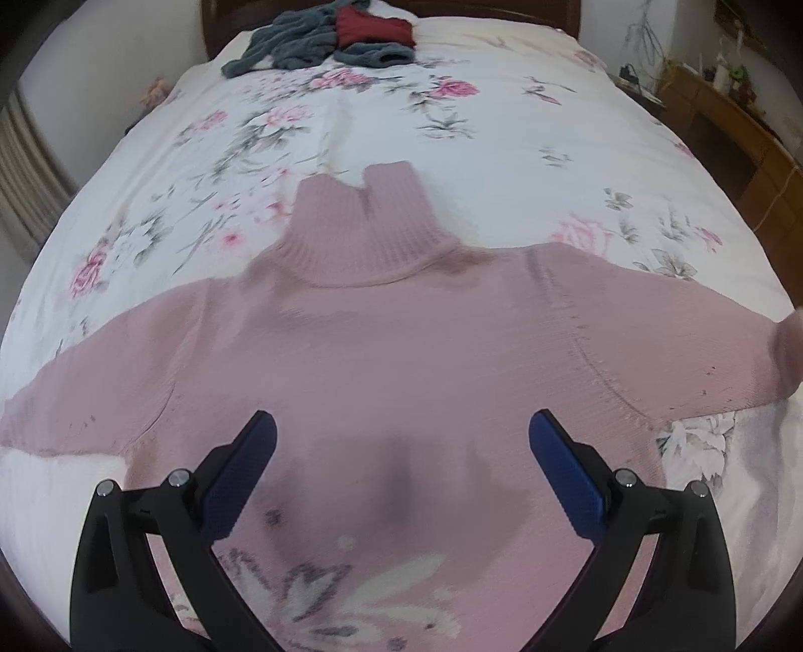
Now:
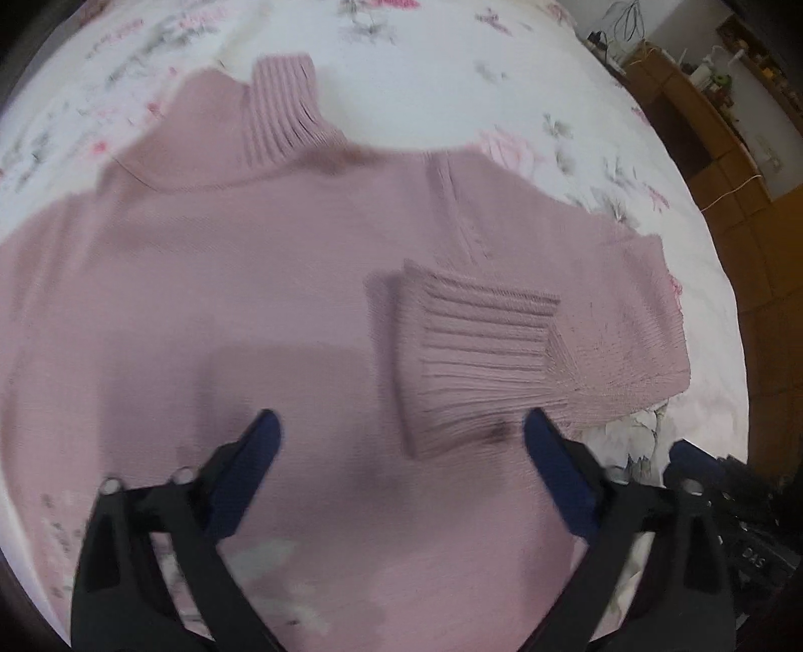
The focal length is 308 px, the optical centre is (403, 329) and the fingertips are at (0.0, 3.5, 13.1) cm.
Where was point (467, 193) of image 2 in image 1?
[560, 280]
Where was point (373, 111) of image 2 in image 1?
[474, 213]
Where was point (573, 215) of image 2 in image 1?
[643, 281]
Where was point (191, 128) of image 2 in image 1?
[327, 232]
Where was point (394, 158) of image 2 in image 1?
[501, 255]
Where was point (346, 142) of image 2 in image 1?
[463, 247]
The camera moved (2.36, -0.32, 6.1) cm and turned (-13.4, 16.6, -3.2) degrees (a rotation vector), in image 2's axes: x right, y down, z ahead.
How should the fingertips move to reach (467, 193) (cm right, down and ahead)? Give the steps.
Match in image 1: (560, 280)
Lens distortion: too large to triangulate
Depth: about 18.9 cm
Right of the camera: about 4.3 cm
Down from the camera: about -9.1 cm
From the fingertips = (right, down, depth) - fingertips = (4.3, -9.1, 18.9) - (0.0, 3.5, 13.1) = (4.3, -12.6, 5.8) cm
Between the fingers? no
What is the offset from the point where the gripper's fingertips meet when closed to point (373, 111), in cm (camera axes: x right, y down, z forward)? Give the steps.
Match in image 1: (474, 213)
Lens distortion: too large to triangulate
Depth: about 20.6 cm
Right of the camera: about -2.4 cm
Down from the camera: about -17.9 cm
From the fingertips = (right, down, depth) - fingertips = (-2.4, -17.9, 20.6) - (0.0, 3.5, 13.1) = (-2.4, -21.4, 7.5) cm
Between the fingers? no
